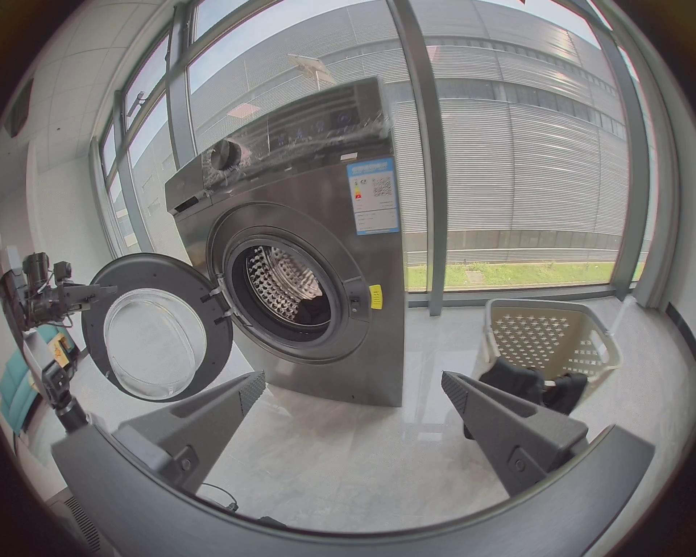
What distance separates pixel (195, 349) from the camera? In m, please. 0.42 m
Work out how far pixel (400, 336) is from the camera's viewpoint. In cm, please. 39 cm
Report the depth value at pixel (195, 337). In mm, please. 415 mm
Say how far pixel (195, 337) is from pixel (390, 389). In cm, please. 58 cm
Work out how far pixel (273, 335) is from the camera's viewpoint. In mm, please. 526 mm
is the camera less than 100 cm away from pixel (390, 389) Yes
